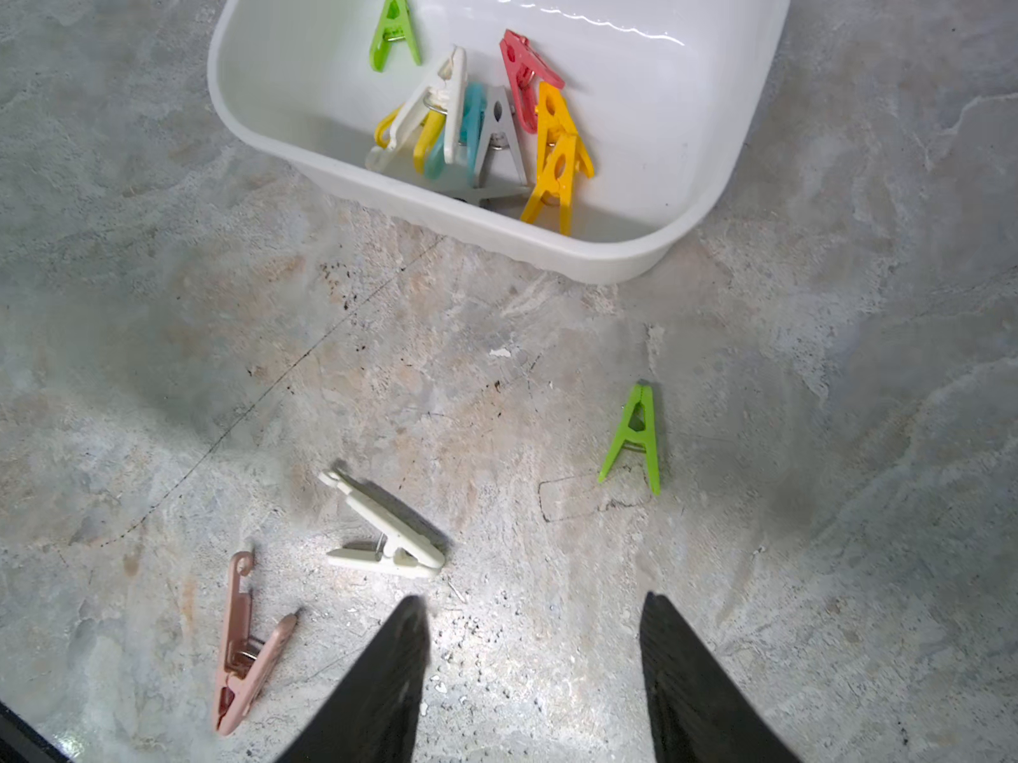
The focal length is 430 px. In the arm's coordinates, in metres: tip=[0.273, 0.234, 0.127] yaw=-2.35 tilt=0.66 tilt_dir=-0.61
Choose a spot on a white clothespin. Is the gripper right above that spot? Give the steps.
White clothespin: at (410, 557)
Spot straight below the gripper: (558, 532)
Error right in the image ~ -0.074 m
Error up in the image ~ -0.013 m
Image right, in the arm's axes = (cos(yaw), sin(yaw)) = (cos(-2.35), sin(-2.35)) = (-0.703, -0.711)
Image up, in the arm's axes = (-sin(yaw), cos(yaw)) = (0.711, -0.703)
Move = error right * image right + error up * image up = -0.074 * (-0.703, -0.711) + (-0.013) * (0.711, -0.703) = (0.043, 0.062) m
Target = tip + move = (0.273, 0.234) + (0.043, 0.062) = (0.316, 0.296) m
Length of the move = sqrt(0.043**2 + 0.062**2) = 0.075 m
Lined up (within 0.02 m)? 0.075 >= 0.02, so no
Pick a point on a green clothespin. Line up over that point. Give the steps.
Green clothespin: at (635, 433)
Spot straight below the gripper: (558, 532)
Error right in the image ~ 0.038 m
Error up in the image ~ 0.046 m
Image right, in the arm's axes = (cos(yaw), sin(yaw)) = (cos(-2.35), sin(-2.35)) = (-0.703, -0.711)
Image up, in the arm's axes = (-sin(yaw), cos(yaw)) = (0.711, -0.703)
Move = error right * image right + error up * image up = 0.038 * (-0.703, -0.711) + 0.046 * (0.711, -0.703) = (0.006, -0.059) m
Target = tip + move = (0.273, 0.234) + (0.006, -0.059) = (0.279, 0.175) m
Length of the move = sqrt(0.006**2 + (-0.059)**2) = 0.059 m
Lined up already (within 0.02 m)? 0.059 >= 0.02, so no
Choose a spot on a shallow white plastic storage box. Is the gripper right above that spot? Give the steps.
Shallow white plastic storage box: at (664, 65)
Spot straight below the gripper: (558, 532)
Error right in the image ~ 0.061 m
Error up in the image ~ 0.236 m
Image right, in the arm's axes = (cos(yaw), sin(yaw)) = (cos(-2.35), sin(-2.35)) = (-0.703, -0.711)
Image up, in the arm's axes = (-sin(yaw), cos(yaw)) = (0.711, -0.703)
Move = error right * image right + error up * image up = 0.061 * (-0.703, -0.711) + 0.236 * (0.711, -0.703) = (0.125, -0.209) m
Target = tip + move = (0.273, 0.234) + (0.125, -0.209) = (0.398, 0.025) m
Length of the move = sqrt(0.125**2 + (-0.209)**2) = 0.244 m
Lined up (within 0.02 m)? 0.244 >= 0.02, so no
